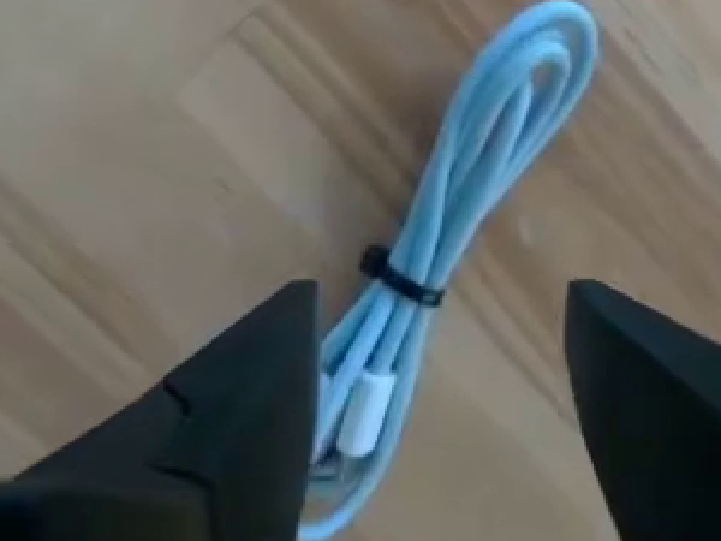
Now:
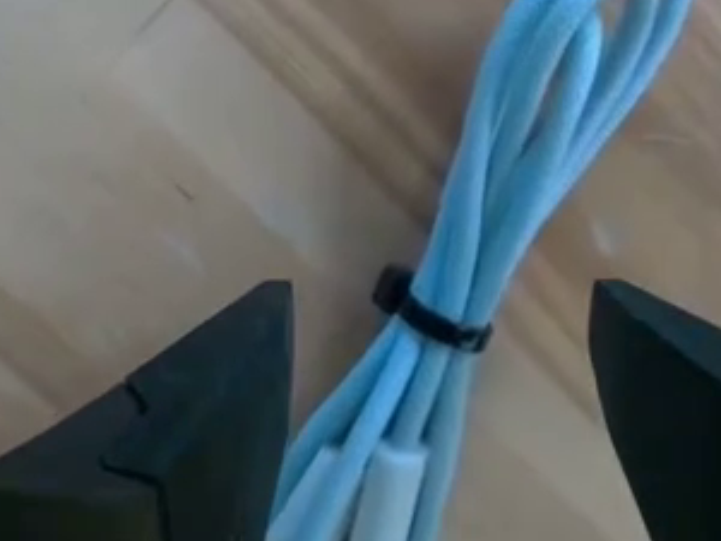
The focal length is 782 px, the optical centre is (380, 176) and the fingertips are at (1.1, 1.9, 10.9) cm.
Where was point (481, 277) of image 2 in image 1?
[440, 254]
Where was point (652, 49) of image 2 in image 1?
[564, 102]
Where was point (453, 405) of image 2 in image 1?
[415, 343]
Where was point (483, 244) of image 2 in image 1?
[443, 232]
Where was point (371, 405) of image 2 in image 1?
[357, 343]
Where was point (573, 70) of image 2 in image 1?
[511, 115]
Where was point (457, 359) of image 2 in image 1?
[420, 311]
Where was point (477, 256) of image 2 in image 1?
[438, 240]
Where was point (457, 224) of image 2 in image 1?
[425, 218]
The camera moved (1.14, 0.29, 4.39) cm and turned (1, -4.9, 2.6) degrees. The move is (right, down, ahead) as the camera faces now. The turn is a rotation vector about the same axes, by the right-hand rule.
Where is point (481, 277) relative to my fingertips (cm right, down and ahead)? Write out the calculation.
In image 1: (440, 254)
Lens distortion: small
Without the rotation = (440, 254) rotated by (-1, 4.9, -2.6) degrees = (512, 264)
Disparity in x = 512 - 481 = 31 px
Pixels from centre = 512 - 380 = 132 px
Depth = (focal length · move right - pixels from centre · move ahead) / disparity = (782 · 1.14 - 132 · 4.39) / 31 = (891.48 - 579.48) / 31 = 312 / 31 = 10.1 cm
Right of the camera = (x - centre x) · depth / focal length = (481 - 380) · 10.1 / 782 = 1.3 cm
Down from the camera = (y - centre y) · depth / focal length = (277 - 176) · 10.1 / 782 = 1.3 cm
Offset = (right, down, depth) - fingertips = (1.3, 1.3, 10.1) - (1.1, 1.9, 10.9) = (0.2, -0.6, -0.8) cm
Between the fingers? yes
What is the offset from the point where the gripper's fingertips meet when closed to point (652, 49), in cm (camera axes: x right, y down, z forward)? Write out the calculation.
In image 1: (564, 102)
Lens distortion: small
Without the rotation = (564, 102) rotated by (-1, 4.9, -2.6) degrees = (632, 104)
Disparity in y = 104 - 49 = 55 px
Pixels from centre = 104 - 176 = -72 px
Depth = (focal length · move down - pixels from centre · move ahead) / disparity = (782 · 0.29 - (-72) · 4.39) / 55 = (226.78 - (-316.08)) / 55 = 542.86 / 55 = 9.9 cm
Right of the camera = (x - centre x) · depth / focal length = (652 - 380) · 9.9 / 782 = 3.4 cm
Down from the camera = (y - centre y) · depth / focal length = (49 - 176) · 9.9 / 782 = -1.6 cm
Offset = (right, down, depth) - fingertips = (3.4, -1.6, 9.9) - (1.1, 1.9, 10.9) = (2.3, -3.5, -1.0) cm
Between the fingers? no
